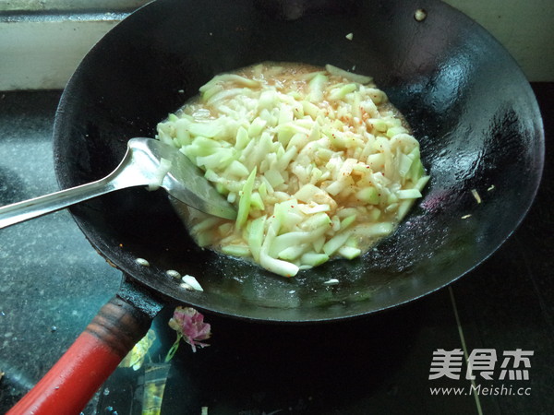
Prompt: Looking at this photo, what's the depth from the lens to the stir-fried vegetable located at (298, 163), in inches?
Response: Approximately 18.2 in.

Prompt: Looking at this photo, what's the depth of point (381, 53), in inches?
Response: Approximately 20.2 in.

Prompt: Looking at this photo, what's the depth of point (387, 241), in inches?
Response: Approximately 18.0 in.

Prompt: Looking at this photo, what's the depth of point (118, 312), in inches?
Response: Approximately 14.4 in.

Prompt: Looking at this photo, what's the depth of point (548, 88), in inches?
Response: Approximately 23.3 in.

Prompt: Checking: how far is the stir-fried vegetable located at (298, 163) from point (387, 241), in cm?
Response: Approximately 7.7 cm.

